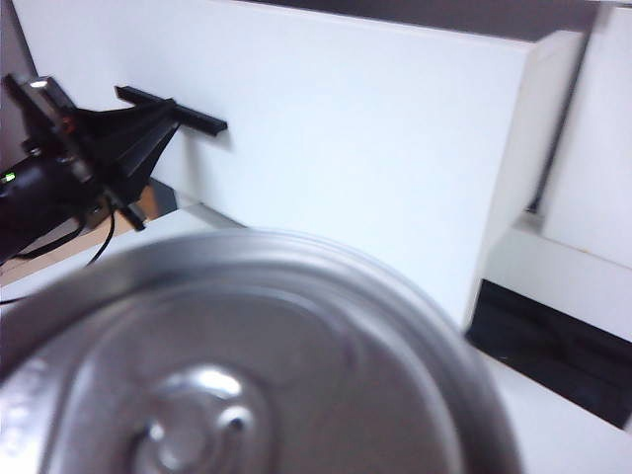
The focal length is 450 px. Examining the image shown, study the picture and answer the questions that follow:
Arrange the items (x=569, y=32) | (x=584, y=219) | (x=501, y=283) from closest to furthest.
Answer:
1. (x=569, y=32)
2. (x=584, y=219)
3. (x=501, y=283)

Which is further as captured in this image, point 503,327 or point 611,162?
point 503,327

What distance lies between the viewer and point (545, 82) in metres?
0.28

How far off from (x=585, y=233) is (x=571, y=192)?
39mm

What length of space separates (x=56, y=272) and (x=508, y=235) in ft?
1.67

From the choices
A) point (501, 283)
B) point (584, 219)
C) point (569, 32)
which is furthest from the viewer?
point (501, 283)

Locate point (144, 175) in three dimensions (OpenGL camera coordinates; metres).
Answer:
(-0.152, 0.052, -0.387)

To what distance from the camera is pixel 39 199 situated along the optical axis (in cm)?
34.1

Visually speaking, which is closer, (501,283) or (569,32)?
(569,32)

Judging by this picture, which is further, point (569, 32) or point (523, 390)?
point (523, 390)

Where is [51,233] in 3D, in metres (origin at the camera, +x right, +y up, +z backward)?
(-0.216, 0.002, -0.362)

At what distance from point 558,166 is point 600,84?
0.07 metres

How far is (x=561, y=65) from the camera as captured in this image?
299 mm

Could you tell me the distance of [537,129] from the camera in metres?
0.31

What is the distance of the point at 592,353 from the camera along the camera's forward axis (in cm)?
43.4

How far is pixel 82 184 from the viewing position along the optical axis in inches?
13.93

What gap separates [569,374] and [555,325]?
59 mm

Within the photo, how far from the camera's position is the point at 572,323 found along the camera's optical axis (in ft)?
1.43

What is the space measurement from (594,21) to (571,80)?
0.04m

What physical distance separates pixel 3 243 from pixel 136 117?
0.14 meters

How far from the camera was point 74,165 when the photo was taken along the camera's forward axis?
345 mm

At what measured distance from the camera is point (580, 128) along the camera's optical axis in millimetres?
351

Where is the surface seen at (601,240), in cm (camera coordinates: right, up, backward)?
(23.6, -0.4, -37.9)
